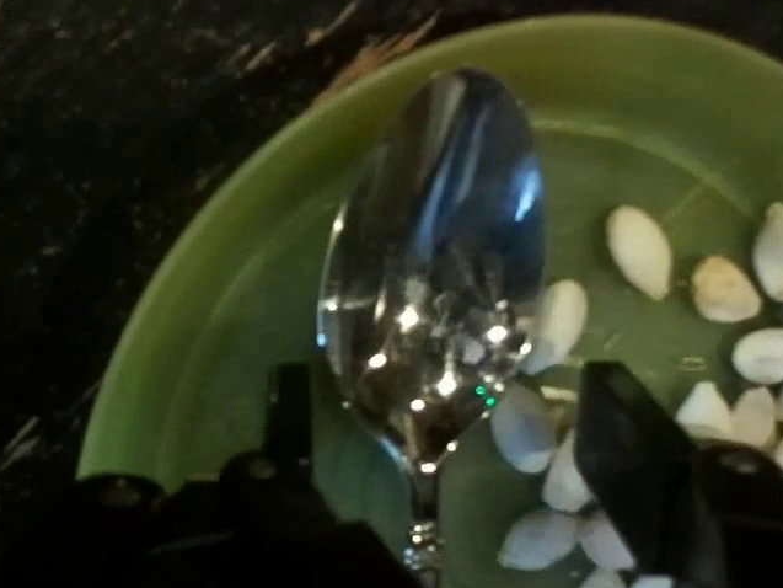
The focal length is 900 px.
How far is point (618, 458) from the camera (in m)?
0.149
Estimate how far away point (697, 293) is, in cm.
19.0
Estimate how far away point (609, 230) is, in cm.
18.4
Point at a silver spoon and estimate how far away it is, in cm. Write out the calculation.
Location: (438, 245)
Endpoints: (317, 310), (532, 341)
Size in the image = √((532 − 317)² + (341 − 310)²) = 217 px
Actual size ≈ 3.9 cm
Distance = focal length × actual size / size in the image = 900 × 3.9 / 217 = 16.2 cm
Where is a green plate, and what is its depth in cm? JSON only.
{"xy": [771, 116], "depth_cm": 17.9}
